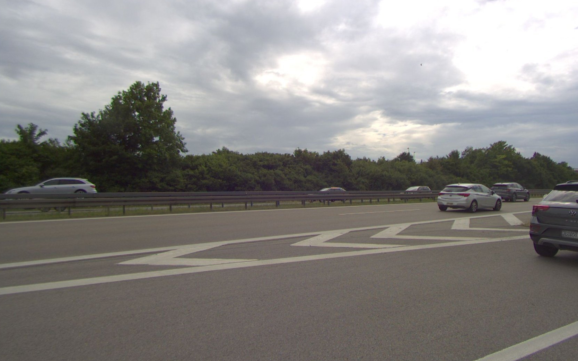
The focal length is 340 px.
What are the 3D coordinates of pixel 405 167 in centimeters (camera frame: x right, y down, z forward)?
(2144, -238, 6224)

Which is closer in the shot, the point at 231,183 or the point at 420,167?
the point at 231,183

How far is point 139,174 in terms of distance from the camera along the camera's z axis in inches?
1330

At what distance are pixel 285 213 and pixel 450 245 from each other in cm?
790

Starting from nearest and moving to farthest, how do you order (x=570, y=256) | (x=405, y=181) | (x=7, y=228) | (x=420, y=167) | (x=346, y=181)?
(x=570, y=256) < (x=7, y=228) < (x=346, y=181) < (x=405, y=181) < (x=420, y=167)

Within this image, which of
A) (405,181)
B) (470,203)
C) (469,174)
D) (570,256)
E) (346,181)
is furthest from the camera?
(469,174)

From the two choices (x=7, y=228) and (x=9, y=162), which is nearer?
(x=7, y=228)

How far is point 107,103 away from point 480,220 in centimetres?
3502

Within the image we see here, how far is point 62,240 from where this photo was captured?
782 cm

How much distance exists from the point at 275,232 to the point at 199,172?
1170 inches

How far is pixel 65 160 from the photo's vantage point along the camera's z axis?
31406 mm

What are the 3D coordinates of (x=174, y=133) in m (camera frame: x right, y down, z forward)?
(-12.78, -5.04, 38.23)

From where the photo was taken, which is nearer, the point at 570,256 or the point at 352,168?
the point at 570,256

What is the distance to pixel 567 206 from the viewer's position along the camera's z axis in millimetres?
5654

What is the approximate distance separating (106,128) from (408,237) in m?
30.9

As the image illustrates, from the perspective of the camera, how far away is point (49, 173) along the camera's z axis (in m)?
29.8

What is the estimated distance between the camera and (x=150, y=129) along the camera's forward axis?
33.6 metres

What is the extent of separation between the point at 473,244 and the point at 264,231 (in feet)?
16.5

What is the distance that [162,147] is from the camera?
34442 mm

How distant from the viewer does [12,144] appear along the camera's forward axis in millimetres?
29566

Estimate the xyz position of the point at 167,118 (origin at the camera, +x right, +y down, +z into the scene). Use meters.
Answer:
(-13.14, -6.52, 37.12)

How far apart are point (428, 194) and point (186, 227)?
11661 millimetres

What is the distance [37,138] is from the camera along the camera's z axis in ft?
100
